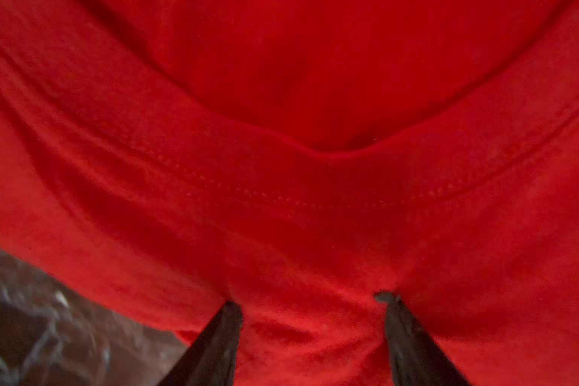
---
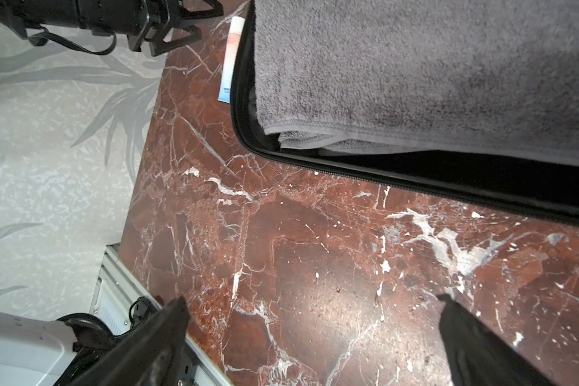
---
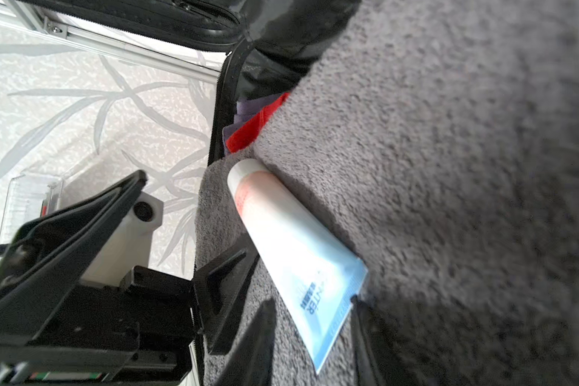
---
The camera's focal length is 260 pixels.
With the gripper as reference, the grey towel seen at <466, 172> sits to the right.
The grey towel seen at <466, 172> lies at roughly 6cm from the camera.
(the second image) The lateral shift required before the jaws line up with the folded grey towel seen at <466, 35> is 10cm to the right.
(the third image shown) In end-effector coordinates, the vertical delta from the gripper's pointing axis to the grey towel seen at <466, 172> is 6cm up.
